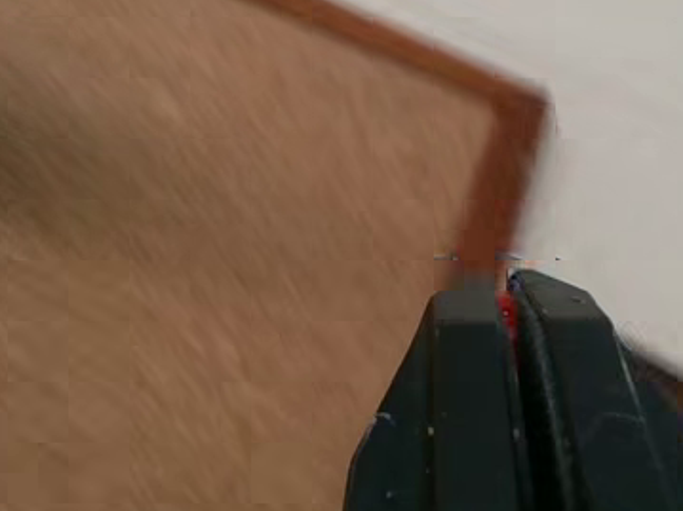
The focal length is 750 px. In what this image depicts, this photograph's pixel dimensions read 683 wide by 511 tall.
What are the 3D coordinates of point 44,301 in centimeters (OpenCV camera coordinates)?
(-7.0, 1.1, 18.7)

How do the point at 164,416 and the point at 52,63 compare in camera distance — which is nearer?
the point at 164,416

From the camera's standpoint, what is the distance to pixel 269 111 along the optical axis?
0.795 ft

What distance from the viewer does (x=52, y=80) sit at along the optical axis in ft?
0.75

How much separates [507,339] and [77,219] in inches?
6.08

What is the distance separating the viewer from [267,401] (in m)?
0.18

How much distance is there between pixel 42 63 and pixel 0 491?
0.425 ft

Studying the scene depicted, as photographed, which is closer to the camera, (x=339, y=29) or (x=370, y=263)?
(x=370, y=263)

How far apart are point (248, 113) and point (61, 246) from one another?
0.240 ft

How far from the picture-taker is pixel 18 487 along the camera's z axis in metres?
0.16

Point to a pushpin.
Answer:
[507,312]

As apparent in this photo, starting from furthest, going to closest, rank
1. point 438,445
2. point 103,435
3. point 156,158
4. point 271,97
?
point 271,97 → point 156,158 → point 103,435 → point 438,445

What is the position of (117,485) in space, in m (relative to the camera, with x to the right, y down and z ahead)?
(-0.047, 0.049, 0.165)

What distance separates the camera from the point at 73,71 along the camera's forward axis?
0.764 ft

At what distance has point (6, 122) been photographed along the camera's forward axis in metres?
0.21

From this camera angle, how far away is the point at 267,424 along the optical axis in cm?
18.0

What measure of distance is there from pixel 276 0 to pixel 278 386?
15.3cm

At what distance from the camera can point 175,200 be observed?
213 millimetres
